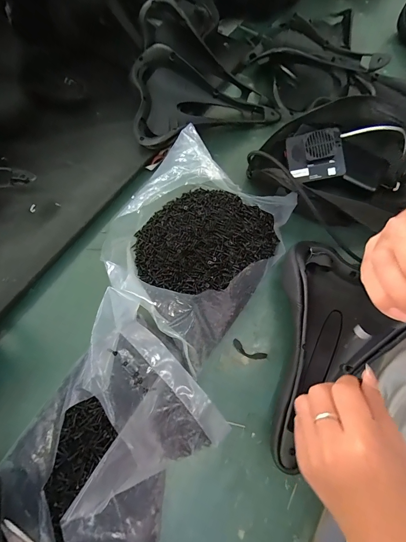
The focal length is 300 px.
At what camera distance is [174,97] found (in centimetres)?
48.3

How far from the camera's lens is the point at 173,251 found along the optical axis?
408mm

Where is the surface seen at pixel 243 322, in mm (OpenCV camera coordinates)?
(53, 68, 393)

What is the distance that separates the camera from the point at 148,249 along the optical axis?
41.4 centimetres

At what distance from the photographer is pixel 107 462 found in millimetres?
306

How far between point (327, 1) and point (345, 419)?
84.7cm

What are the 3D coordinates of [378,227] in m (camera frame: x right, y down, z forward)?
(0.227, -0.056, 0.381)

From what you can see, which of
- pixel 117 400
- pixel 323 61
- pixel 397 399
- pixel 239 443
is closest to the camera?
pixel 117 400

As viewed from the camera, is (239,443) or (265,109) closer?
(239,443)

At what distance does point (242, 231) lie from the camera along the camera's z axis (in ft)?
1.385

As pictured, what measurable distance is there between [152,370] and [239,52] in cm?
59.7

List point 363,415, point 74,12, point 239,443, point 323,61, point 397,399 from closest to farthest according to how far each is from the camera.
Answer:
point 363,415 → point 239,443 → point 397,399 → point 74,12 → point 323,61

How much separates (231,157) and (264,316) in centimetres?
27.4

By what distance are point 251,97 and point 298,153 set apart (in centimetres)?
17.7

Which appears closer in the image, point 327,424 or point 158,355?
point 327,424

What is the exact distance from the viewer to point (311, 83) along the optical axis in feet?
1.802

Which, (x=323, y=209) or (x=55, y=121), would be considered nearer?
(x=323, y=209)

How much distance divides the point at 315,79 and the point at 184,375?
56.8 cm

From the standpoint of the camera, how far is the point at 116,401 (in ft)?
1.015

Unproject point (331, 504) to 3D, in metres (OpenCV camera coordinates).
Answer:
(0.107, 0.194, 0.252)

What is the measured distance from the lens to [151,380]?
13.29 inches

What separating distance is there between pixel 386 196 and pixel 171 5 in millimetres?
425

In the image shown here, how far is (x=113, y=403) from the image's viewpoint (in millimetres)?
306
